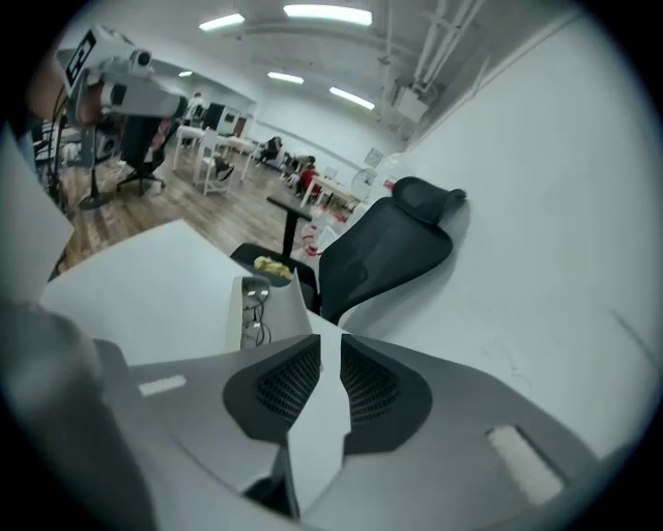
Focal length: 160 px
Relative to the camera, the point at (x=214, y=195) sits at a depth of 183 cm.
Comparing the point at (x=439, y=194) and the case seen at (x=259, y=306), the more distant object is the point at (x=439, y=194).
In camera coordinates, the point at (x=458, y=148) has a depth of 61 cm.
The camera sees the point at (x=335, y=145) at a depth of 442 cm.
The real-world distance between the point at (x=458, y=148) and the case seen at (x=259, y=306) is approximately 113 cm.
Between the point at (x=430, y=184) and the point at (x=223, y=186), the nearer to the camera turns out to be the point at (x=430, y=184).
